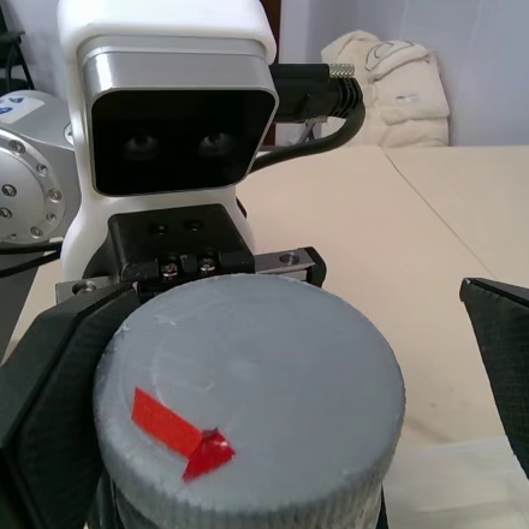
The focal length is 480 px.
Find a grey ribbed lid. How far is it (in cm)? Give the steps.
Pixel: (267, 361)
Opposite edges: (95, 410), (403, 410)
Size in the image = 403 − 95 = 308 px
Actual size ≈ 4.3 cm
Depth = focal length × actual size / size in the image = 480 × 4.3 / 308 = 6.7 cm
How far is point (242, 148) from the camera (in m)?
0.123
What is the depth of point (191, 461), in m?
0.060
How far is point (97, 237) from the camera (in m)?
0.144
